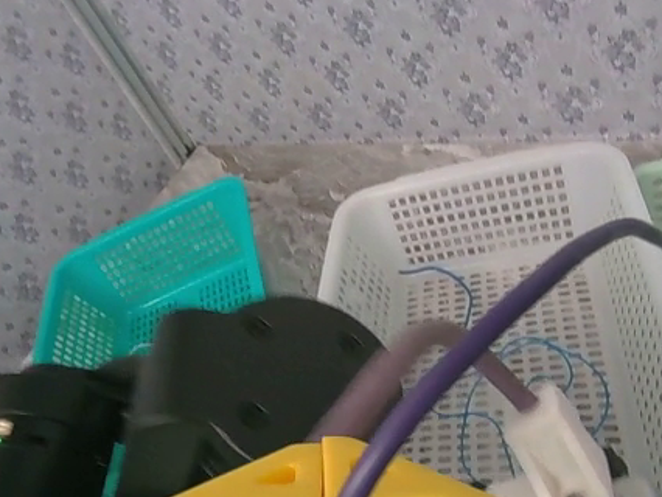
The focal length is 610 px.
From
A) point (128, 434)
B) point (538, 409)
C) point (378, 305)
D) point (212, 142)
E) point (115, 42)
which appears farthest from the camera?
point (212, 142)

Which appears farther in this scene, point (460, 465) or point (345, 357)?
point (460, 465)

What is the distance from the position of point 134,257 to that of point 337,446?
70.4cm

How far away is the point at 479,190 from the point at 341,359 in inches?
17.83

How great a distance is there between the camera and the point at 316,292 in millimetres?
683

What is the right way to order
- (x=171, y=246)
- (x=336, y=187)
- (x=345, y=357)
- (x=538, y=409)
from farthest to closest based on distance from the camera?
(x=336, y=187), (x=171, y=246), (x=538, y=409), (x=345, y=357)

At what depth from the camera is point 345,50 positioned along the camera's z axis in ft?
2.518

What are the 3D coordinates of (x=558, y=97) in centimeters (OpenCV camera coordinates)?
(25.7, -17.1, 68.8)

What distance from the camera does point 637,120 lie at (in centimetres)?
66.7

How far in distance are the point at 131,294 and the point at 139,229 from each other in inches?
3.86

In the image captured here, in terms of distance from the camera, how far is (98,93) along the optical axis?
3.085ft

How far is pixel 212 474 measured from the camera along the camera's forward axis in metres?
0.149

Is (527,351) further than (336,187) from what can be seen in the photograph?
No

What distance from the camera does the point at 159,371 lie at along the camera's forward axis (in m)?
0.149

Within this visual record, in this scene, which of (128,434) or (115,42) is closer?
(128,434)

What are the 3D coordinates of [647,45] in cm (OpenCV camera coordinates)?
(31.3, -20.1, 60.2)

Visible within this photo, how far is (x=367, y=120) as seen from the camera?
844 mm

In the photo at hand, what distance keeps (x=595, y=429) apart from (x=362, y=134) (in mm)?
529

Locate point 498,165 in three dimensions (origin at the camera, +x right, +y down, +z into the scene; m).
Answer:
(0.156, -0.078, 0.572)

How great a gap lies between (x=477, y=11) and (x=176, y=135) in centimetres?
58.9

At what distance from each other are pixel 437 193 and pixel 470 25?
0.211 meters

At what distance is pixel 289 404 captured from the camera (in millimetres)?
153

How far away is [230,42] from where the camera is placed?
33.27 inches
